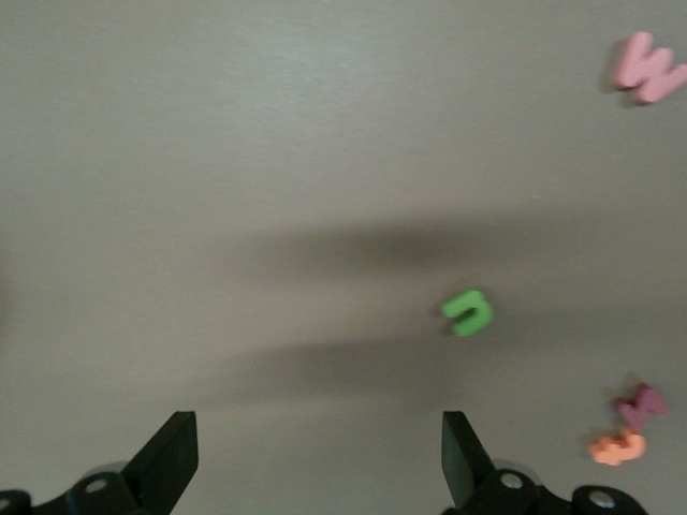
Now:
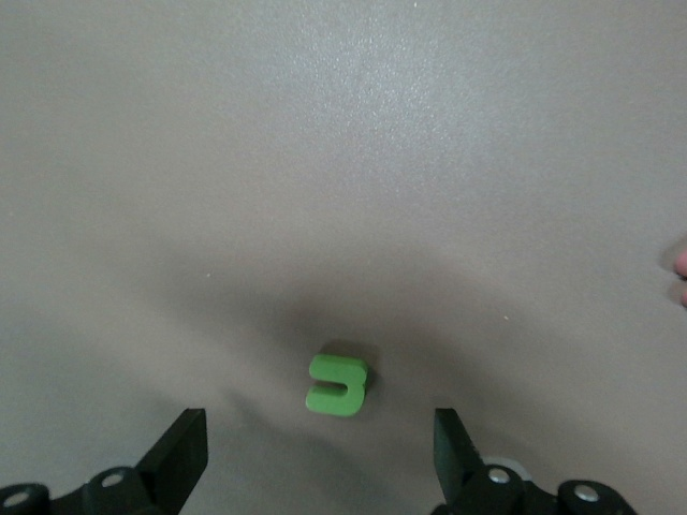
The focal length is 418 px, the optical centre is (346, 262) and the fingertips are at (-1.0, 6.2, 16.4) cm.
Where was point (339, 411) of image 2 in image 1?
[481, 325]
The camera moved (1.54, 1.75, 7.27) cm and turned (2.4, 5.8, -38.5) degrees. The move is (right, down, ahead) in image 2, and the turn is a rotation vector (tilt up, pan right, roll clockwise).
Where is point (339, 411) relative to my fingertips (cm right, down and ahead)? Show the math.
Match in image 1: (481, 325)
Lens distortion: small
With the camera's turn undone = (481, 325) rotated by (-2.4, -5.8, 38.5) degrees = (367, 397)
Parallax in x = 367 − 339 = 28 px
Pixels from centre = 367 − 346 = 21 px
Depth = (focal length × move right − pixels from centre × move ahead) ÷ parallax = (418 × 1.54 − 21 × 7.27) ÷ 28 = (643.72 − 152.67) ÷ 28 = 491.05 ÷ 28 = 17.5 cm
Right of the camera = (x − centre x) × depth ÷ focal length = (339 − 346) × 17.5 ÷ 418 = -0.3 cm
Down from the camera = (y − centre y) × depth ÷ focal length = (411 − 262) × 17.5 ÷ 418 = 6.2 cm
Offset = (right, down, depth) − fingertips = (-0.3, 6.2, 17.5) − (-1.0, 6.2, 16.4) = (0.7, 0.0, 1.1) cm
Between the fingers? maybe
